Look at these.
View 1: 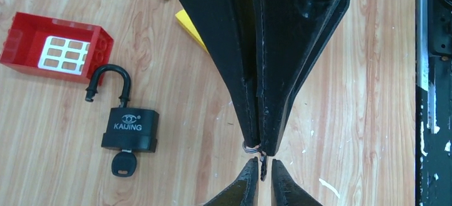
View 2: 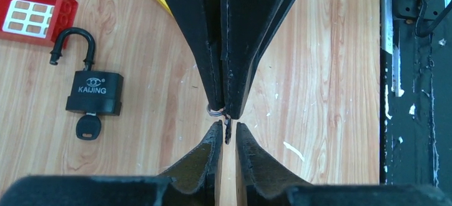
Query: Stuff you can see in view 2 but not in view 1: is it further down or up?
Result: down
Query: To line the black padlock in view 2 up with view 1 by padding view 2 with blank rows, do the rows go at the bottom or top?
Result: top
